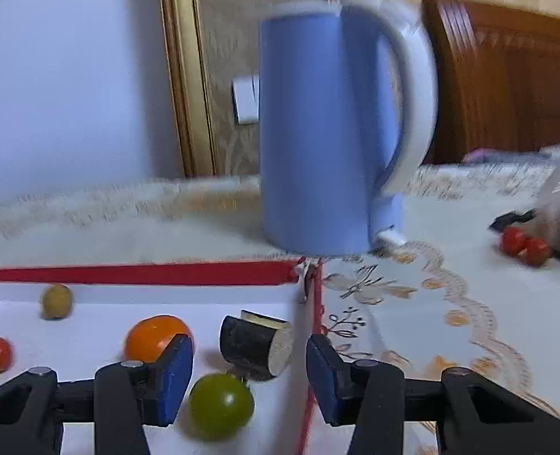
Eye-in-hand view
Question: How much further from the camera does the spot at pixel (27,205) appear to be than the dark cut chunk at (258,345)? Report lengths in cm.
Answer: 41.6

Question: How much further from the camera does the blue kettle at (328,133) appear to be than the spot at pixel (279,343)? Report lengths in cm.
Answer: 12.2

Question: How much further from the camera does the spot at pixel (443,143) appear to be than the spot at pixel (122,207)? Report lengths in cm.
Answer: 42.2

Question: How much further from the camera does the spot at pixel (30,52) appear to be than the spot at pixel (426,280)? Report lengths in cm.
Answer: 48.3

Question: From the camera, how far is the spot at pixel (74,437)? Report lengths in cm.
Answer: 19.7

Question: Not the pixel distance, the real one: how far is the dark cut chunk at (258,345) from the blue kettle at (328,133)? Report lengths in cm.
Answer: 20.5

